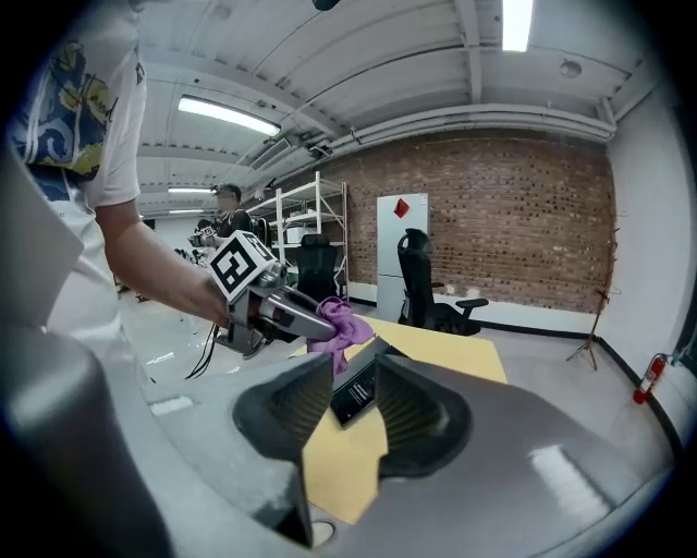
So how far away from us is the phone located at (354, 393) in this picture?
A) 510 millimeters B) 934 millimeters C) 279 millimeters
C

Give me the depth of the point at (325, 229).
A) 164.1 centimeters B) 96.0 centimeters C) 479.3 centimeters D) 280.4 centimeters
D

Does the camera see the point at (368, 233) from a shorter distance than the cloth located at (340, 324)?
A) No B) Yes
A

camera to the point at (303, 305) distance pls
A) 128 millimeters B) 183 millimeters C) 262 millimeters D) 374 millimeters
C

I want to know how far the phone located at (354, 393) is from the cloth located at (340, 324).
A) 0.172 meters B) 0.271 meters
A

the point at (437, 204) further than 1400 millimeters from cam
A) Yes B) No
A

